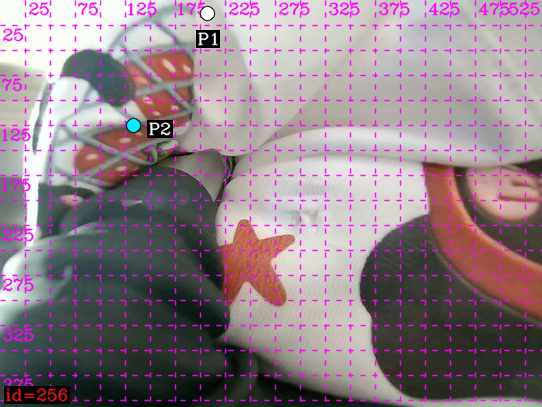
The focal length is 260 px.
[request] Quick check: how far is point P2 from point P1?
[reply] My estimate is 0.04 metres.
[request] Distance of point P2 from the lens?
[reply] Somewhere near 0.08 metres.
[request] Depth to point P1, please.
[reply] About 0.08 metres from the camera.
